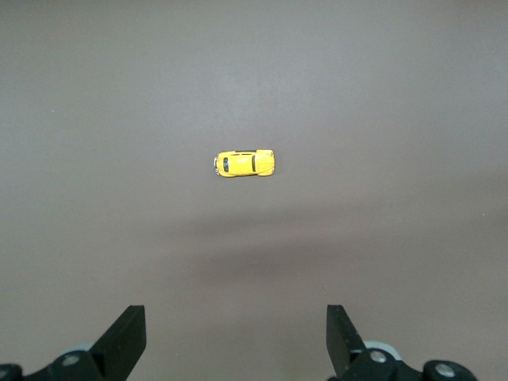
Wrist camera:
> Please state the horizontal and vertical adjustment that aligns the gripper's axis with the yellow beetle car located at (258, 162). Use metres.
0.013 to the right, 0.084 up
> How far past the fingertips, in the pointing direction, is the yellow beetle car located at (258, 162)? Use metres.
0.402
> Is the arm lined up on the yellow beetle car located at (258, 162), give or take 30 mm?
nope
